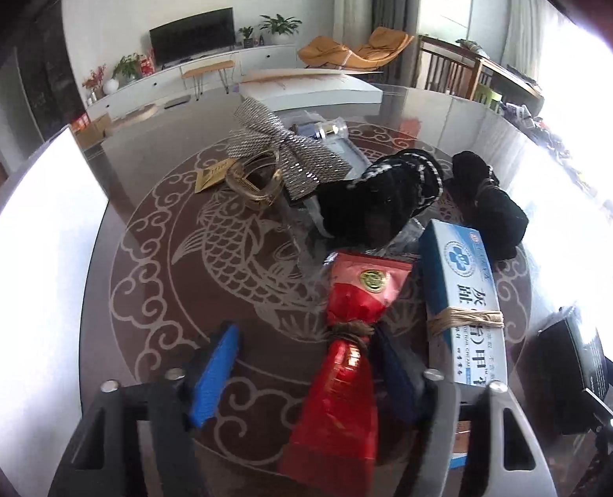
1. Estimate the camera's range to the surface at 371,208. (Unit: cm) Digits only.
11.0
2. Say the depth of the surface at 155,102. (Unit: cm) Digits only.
188.5
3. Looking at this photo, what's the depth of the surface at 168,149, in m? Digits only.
0.249
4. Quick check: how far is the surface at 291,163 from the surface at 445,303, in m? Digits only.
0.117
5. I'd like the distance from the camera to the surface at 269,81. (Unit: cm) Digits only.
32.8
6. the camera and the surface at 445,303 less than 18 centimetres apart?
Yes
